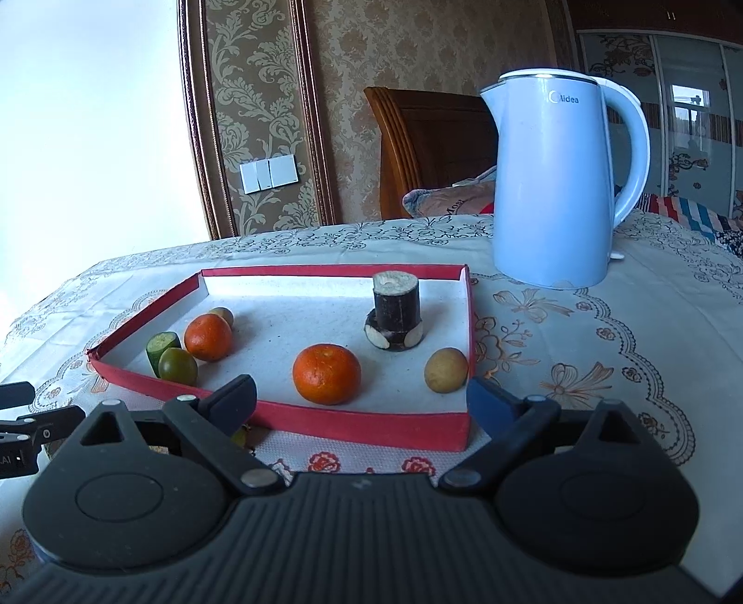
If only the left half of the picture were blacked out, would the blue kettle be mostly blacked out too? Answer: no
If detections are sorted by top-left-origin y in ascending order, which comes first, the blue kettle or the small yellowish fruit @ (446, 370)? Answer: the blue kettle
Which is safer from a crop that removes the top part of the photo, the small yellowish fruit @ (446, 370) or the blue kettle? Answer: the small yellowish fruit
